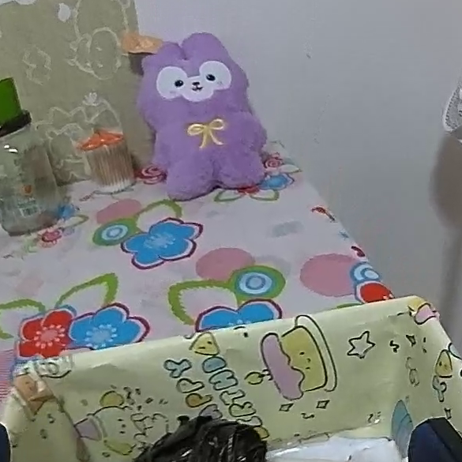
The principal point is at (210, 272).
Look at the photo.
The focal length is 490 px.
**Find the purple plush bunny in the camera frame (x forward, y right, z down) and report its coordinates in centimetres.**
(53.8, 0.2, -16.9)

